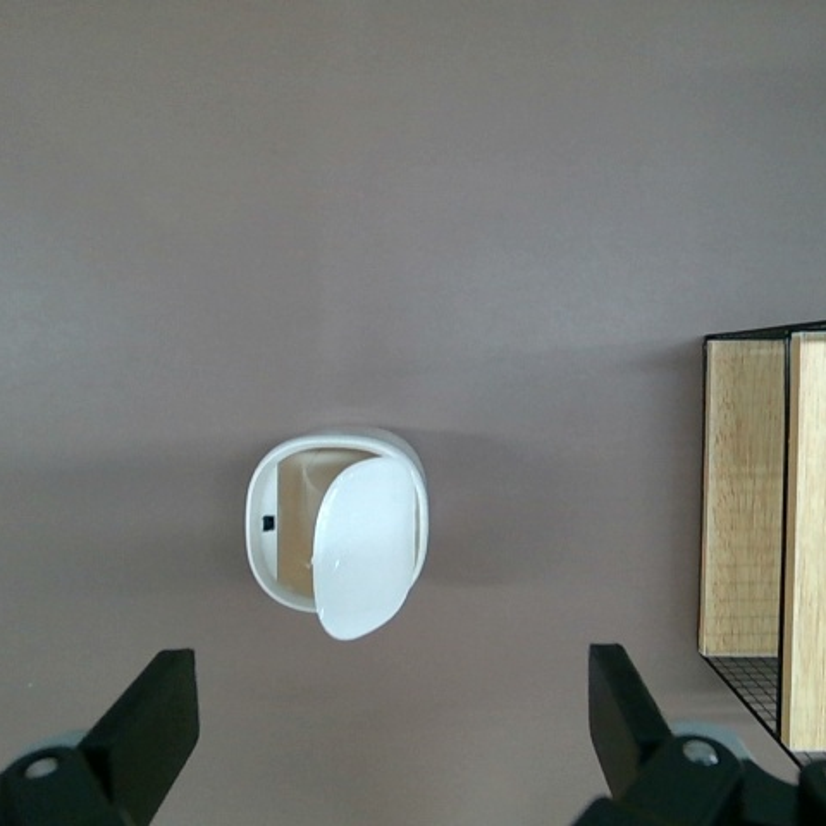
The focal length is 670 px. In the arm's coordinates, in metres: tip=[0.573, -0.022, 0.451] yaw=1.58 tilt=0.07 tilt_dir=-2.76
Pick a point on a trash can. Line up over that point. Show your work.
Trash can: pixel (298, 515)
Where the gripper would land: (446, 439)
Gap right in the picture ≈ -0.106 m
Gap up in the picture ≈ -0.039 m
Picture right, in the arm's axes = (cos(yaw), sin(yaw)) = (cos(1.58), sin(1.58)) = (-0.009, 1.000)
Picture up, in the arm's axes = (-sin(yaw), cos(yaw)) = (-1.000, -0.009)
Move = gap right · picture right + gap up · picture up = -0.106 · (-0.009, 1.000) + (-0.039) · (-1.000, -0.009) = (0.040, -0.106) m
Target = tip + move = (0.573, -0.022) + (0.040, -0.106) = (0.613, -0.128) m
Length of the move = √(0.040² + (-0.106)²) = 0.113 m
Lined up before the move (within 0.02 m)? 0.113 ≥ 0.02, so no
